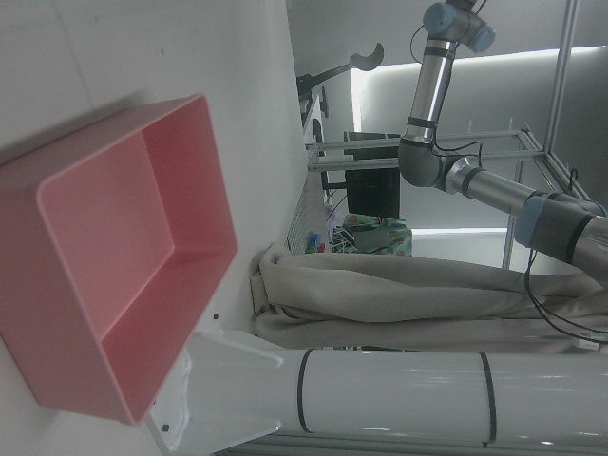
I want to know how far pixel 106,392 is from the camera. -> 0.37 metres
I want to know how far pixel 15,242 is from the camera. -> 0.31 metres
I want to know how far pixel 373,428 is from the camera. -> 0.62 metres
